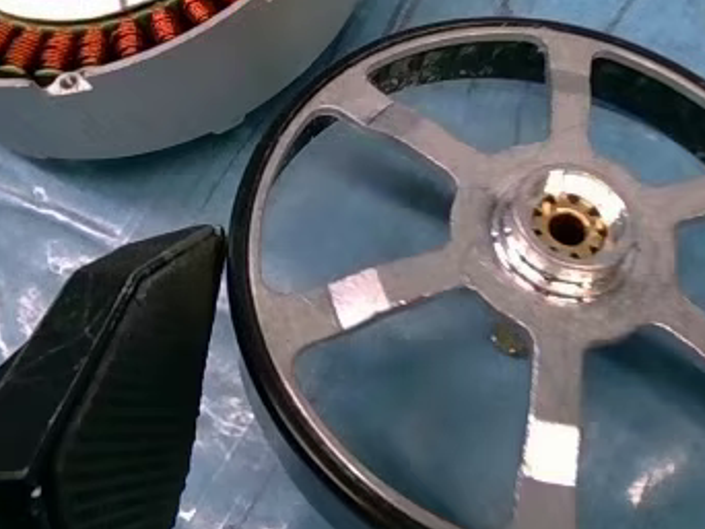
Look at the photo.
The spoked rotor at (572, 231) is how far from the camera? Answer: ~11.6 centimetres.
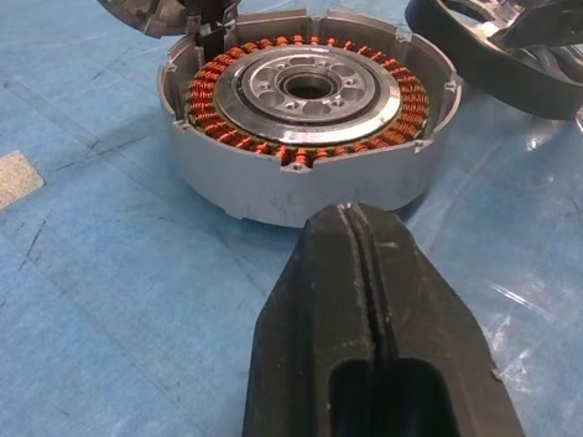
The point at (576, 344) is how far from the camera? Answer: ~12.7 centimetres.
